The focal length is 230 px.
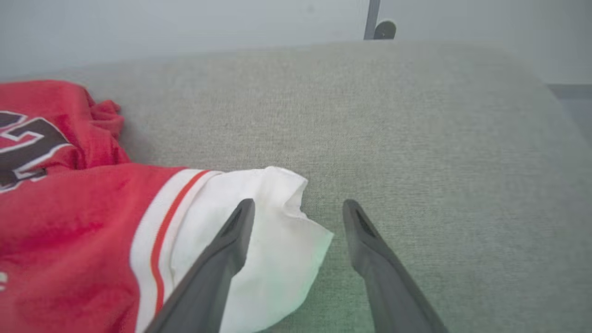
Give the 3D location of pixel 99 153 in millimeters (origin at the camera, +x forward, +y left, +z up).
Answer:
(155, 137, 20)

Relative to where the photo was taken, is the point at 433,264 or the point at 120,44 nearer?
the point at 433,264

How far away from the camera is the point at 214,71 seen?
0.246 metres

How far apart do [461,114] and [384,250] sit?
0.183 m

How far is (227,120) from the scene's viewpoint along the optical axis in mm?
201

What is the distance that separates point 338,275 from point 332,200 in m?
0.049

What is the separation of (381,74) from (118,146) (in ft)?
0.782

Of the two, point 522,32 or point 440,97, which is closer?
point 440,97

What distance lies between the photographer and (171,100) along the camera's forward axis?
22.2 centimetres

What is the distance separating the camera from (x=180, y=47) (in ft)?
1.471

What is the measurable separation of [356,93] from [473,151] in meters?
0.108

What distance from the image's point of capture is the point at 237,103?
0.696 ft

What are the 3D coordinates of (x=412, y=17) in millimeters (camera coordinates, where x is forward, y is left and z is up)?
(450, -231, 332)

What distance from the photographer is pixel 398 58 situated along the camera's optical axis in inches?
9.60

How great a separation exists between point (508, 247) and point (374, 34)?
0.477 m

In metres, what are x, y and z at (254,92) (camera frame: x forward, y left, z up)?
(0.220, 0.041, 0.087)

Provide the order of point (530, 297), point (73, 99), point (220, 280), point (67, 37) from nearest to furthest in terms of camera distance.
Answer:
point (220, 280) → point (530, 297) → point (73, 99) → point (67, 37)

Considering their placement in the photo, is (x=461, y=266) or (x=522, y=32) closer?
(x=461, y=266)

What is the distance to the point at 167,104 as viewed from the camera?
21.9cm

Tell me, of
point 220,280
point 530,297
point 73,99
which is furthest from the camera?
point 73,99

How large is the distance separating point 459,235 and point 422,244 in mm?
26

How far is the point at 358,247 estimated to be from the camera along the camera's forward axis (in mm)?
87

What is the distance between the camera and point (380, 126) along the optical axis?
19.1 centimetres
